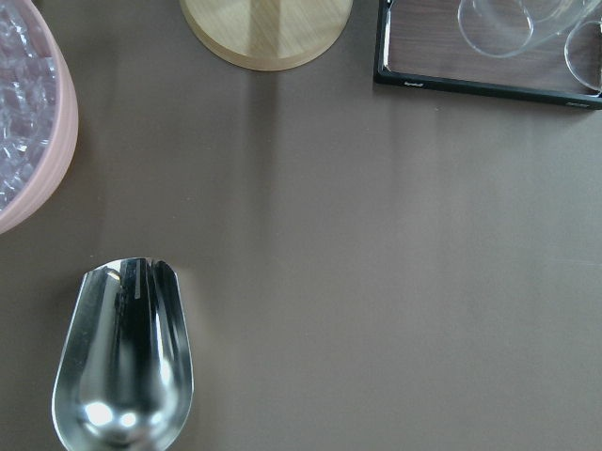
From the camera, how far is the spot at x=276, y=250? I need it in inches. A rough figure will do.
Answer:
14 inches.
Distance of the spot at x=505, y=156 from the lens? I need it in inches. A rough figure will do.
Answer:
15 inches.
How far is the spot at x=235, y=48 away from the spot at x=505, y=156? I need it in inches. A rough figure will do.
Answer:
10 inches.
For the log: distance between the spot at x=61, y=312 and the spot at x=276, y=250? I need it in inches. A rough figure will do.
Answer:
7 inches.
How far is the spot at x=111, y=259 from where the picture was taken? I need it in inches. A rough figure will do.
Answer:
14 inches.
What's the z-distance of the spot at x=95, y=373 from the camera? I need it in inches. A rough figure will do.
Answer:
12 inches.
